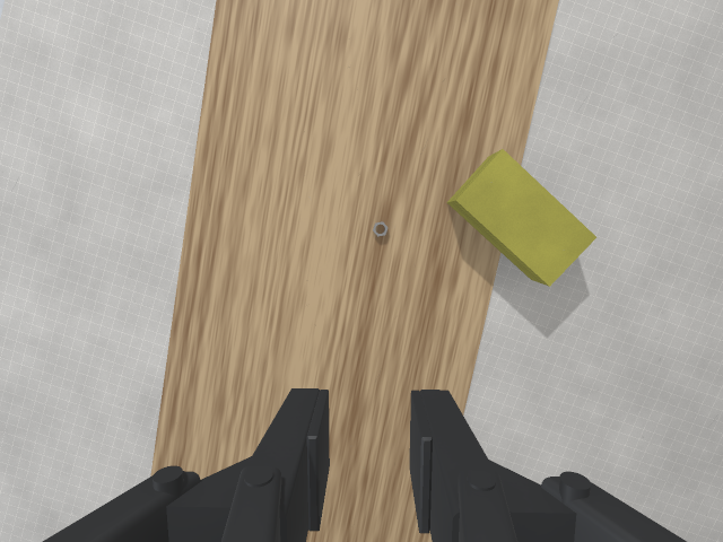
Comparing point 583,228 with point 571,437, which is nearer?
point 583,228

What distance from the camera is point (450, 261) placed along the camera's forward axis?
0.989ft

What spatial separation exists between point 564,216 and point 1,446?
17.68 inches

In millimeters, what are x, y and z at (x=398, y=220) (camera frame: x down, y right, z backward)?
(-36, 26, -298)

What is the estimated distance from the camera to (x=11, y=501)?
0.330 metres

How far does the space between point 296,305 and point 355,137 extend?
0.128m

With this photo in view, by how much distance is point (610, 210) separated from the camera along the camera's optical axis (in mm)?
297

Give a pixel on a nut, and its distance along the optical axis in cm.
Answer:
(384, 225), 29.4 cm

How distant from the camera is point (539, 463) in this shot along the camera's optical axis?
320 millimetres

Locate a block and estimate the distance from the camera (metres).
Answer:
(521,218), 0.266 metres

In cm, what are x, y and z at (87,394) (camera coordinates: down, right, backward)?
(9.5, -21.0, -31.8)

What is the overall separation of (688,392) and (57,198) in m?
0.488

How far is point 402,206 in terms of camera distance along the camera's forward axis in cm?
29.7

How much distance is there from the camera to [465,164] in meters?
0.293

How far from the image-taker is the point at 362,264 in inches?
11.91

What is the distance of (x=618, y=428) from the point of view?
0.316 metres

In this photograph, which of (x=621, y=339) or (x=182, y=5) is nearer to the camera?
(x=182, y=5)

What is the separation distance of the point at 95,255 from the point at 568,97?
357 millimetres
